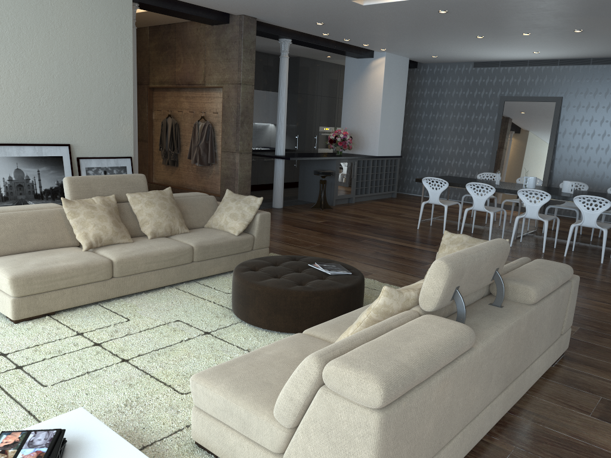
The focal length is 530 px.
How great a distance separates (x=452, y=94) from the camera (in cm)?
1162

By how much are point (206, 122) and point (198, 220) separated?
11.1 feet

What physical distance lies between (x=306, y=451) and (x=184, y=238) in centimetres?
330

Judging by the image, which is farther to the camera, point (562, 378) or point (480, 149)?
point (480, 149)

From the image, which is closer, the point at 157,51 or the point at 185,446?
the point at 185,446

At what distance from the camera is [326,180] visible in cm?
1015

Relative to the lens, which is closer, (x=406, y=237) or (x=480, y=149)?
(x=406, y=237)

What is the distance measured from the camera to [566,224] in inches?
373

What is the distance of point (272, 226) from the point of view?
7809 mm

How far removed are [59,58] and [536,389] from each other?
5.58m

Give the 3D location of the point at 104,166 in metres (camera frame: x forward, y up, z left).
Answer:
(6.32, 0.75, 2.41)

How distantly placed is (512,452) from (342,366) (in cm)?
129

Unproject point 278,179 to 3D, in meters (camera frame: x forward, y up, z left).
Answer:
(9.39, 0.87, 0.48)

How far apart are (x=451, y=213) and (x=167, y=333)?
24.4 feet

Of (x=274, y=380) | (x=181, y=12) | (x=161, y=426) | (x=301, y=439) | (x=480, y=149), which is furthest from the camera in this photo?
(x=480, y=149)

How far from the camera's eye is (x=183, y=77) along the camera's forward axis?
28.3 ft

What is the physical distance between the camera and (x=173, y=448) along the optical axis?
242cm

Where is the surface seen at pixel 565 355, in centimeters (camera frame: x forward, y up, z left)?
(375, -90, -184)

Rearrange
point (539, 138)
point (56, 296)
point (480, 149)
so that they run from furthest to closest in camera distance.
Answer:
1. point (480, 149)
2. point (539, 138)
3. point (56, 296)

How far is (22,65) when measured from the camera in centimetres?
548

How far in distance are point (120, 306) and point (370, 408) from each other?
2.91 m

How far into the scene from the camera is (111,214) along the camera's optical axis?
4617mm

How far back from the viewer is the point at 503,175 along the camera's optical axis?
1095 cm
